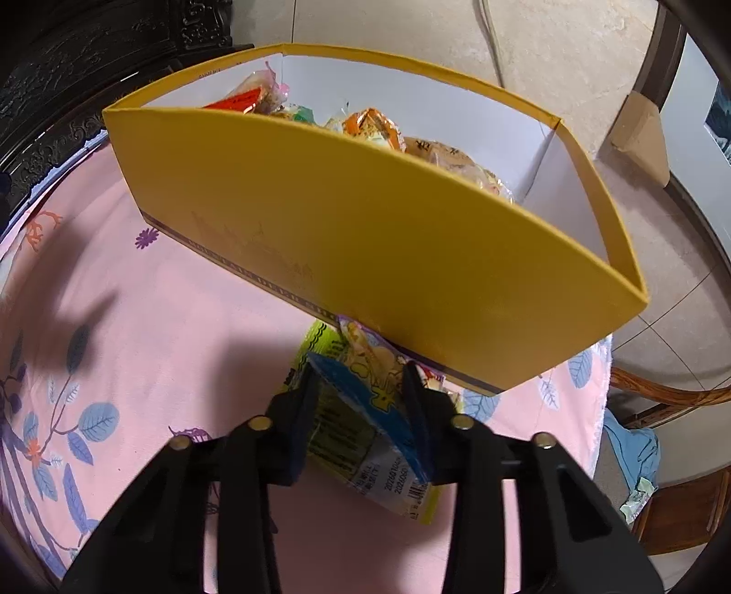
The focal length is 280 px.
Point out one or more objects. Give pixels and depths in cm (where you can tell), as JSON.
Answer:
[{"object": "green packet", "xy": [336, 439], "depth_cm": 11.8}, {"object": "wooden chair", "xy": [663, 398]}, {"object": "small packet", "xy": [638, 501]}, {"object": "yellow box", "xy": [366, 229], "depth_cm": 9.3}]

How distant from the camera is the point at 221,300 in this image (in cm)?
16.9

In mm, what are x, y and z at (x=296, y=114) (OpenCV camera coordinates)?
(-66, -183, 229)

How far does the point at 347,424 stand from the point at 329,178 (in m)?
0.104

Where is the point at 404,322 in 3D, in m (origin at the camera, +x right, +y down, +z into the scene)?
(0.019, 0.011, 0.129)

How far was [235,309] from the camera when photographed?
167 millimetres

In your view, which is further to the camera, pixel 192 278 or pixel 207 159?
pixel 192 278

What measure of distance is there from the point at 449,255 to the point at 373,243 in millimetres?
27

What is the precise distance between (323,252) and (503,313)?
0.075m

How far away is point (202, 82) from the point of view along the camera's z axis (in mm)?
169

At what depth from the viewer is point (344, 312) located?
0.483 ft

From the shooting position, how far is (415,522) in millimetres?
113

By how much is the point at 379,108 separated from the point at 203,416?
1.035 feet

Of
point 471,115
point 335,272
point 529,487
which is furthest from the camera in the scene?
point 471,115

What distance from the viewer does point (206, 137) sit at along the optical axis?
0.087 m

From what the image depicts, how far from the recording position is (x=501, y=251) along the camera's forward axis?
7.4 cm

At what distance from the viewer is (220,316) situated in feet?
0.535

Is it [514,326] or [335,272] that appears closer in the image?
[514,326]
